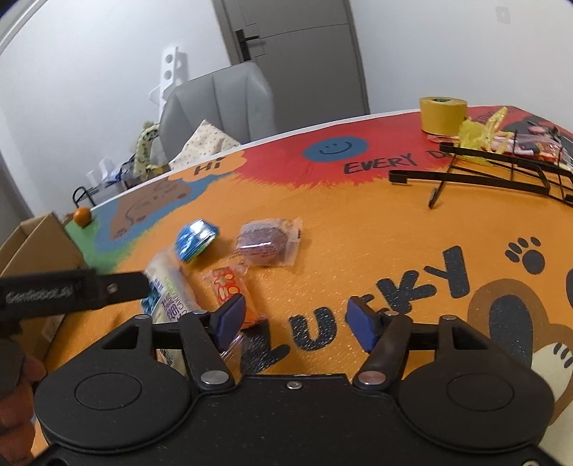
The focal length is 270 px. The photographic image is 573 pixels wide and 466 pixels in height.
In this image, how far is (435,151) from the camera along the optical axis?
313mm

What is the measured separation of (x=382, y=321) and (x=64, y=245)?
0.340 metres

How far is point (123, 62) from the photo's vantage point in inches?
52.29

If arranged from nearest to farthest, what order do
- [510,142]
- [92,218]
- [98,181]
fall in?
[510,142]
[92,218]
[98,181]

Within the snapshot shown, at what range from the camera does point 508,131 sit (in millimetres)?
336

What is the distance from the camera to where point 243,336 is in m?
0.175

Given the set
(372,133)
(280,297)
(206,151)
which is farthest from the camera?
(206,151)

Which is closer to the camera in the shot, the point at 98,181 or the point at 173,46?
the point at 173,46

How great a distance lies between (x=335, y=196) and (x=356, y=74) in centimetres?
180.5

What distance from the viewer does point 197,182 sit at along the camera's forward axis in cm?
40.7

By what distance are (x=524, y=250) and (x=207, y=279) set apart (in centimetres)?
27.8

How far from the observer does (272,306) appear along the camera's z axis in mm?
190

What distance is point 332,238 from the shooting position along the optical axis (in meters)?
0.231

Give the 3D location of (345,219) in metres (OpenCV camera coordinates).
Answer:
(0.048, -0.015, 0.247)

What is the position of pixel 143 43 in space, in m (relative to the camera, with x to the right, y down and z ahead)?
(-1.047, -1.341, 1.285)

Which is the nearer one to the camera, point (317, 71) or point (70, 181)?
point (317, 71)

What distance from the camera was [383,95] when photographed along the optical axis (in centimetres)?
145.6

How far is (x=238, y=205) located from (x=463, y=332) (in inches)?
10.98

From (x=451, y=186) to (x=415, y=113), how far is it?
281 millimetres

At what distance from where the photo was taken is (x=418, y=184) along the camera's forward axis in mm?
265

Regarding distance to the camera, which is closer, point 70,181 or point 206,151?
point 206,151

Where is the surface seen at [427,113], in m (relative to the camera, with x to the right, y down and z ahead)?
(0.206, -0.189, 0.344)

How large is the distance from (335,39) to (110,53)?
1637mm
